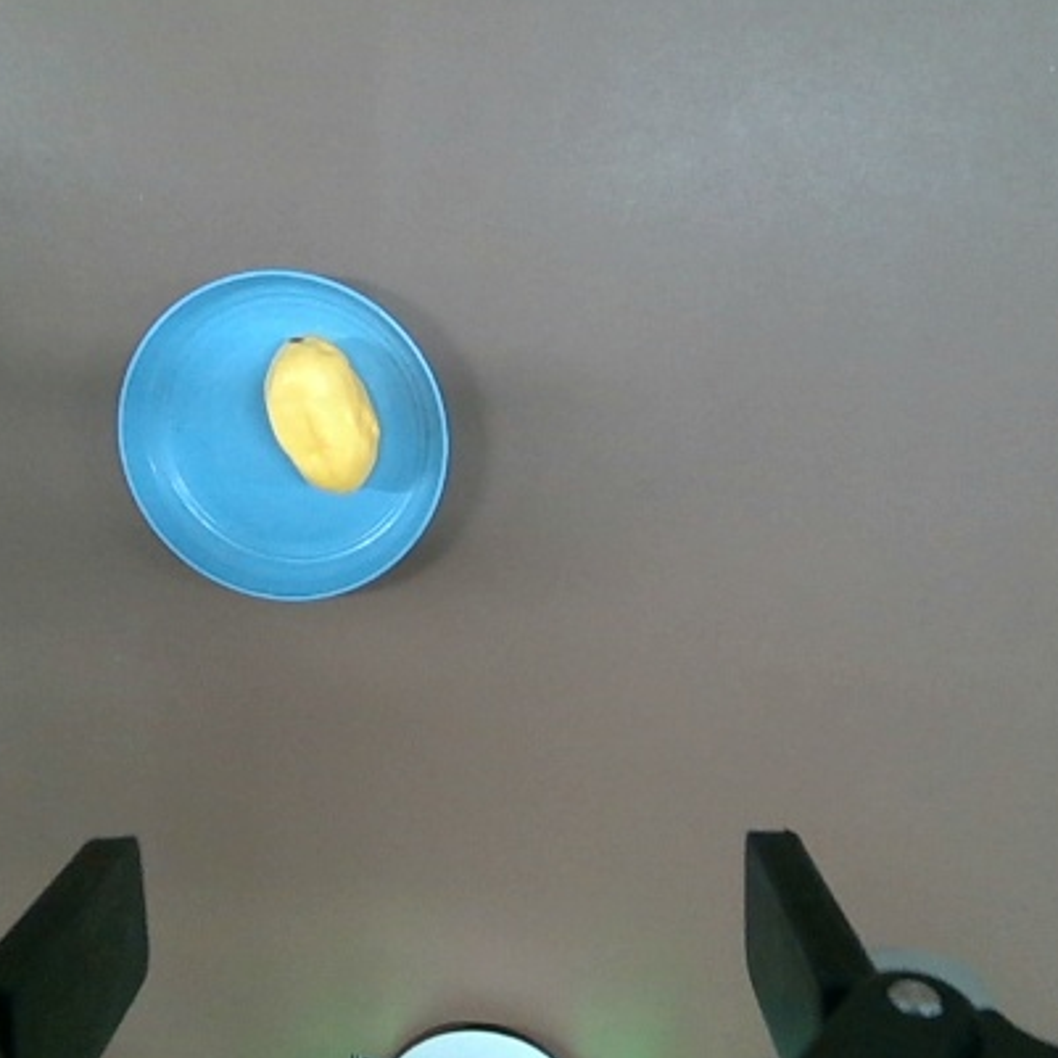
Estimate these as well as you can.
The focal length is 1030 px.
To grasp the potato at (x=323, y=410), what opening width is needed? In inches, please. A rough figure will do. 2 inches.
What size is the potato at (x=323, y=410) along its longest edge? In inches, please. A rough figure will do. 3 inches.
Depth of the potato at (x=323, y=410) from the viewer? In inches, please. A rough figure will do. 22 inches.
